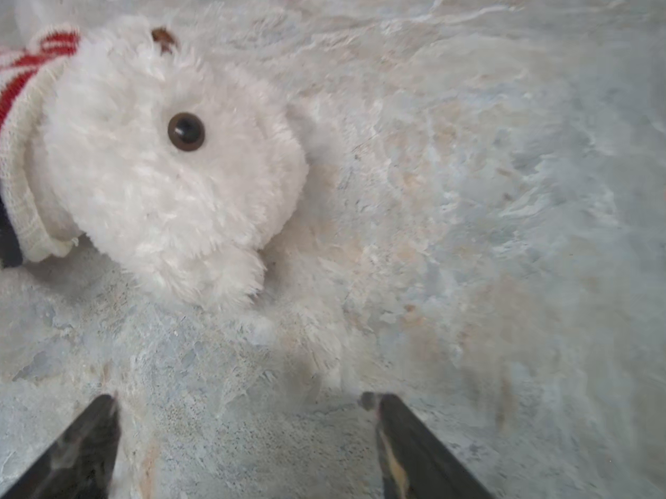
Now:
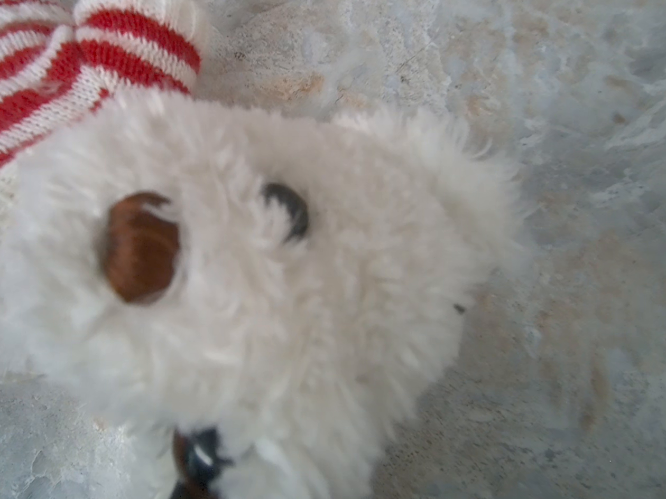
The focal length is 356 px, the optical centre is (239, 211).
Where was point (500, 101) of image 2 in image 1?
[426, 178]
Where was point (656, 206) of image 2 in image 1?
[536, 257]
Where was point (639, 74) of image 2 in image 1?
[518, 168]
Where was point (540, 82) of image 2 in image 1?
[453, 168]
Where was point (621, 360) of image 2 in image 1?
[522, 372]
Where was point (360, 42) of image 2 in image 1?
[325, 129]
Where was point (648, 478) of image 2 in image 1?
[548, 468]
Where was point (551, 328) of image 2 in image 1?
[469, 345]
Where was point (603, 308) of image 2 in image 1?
[506, 331]
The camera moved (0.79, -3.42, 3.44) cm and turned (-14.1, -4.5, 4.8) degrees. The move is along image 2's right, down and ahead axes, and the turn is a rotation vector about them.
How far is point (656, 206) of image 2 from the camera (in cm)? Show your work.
Same point in image 1: (536, 257)
Lens distortion: small
With the camera's turn undone = (536, 257) rotated by (14.1, 4.5, -4.8) degrees = (589, 141)
Parallax in x = 589 - 656 = -67 px
Pixels from centre = 589 - 239 = 350 px
Depth = (focal length * move right - pixels from centre * move ahead) / parallax = (356 * 0.79 - 350 * 3.44) / (-67) = (281.24 - 1204) / (-67) = -922.76 / (-67) = 13.8 cm
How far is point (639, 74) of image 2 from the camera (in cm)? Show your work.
Same point in image 1: (518, 168)
Lens distortion: small
With the camera's turn undone = (518, 168) rotated by (14.1, 4.5, -4.8) degrees = (581, 39)
Parallax in x = 581 - 639 = -58 px
Pixels from centre = 581 - 239 = 342 px
Depth = (focal length * move right - pixels from centre * move ahead) / parallax = (356 * 0.79 - 342 * 3.44) / (-58) = (281.24 - 1176.48) / (-58) = -895.24 / (-58) = 15.4 cm
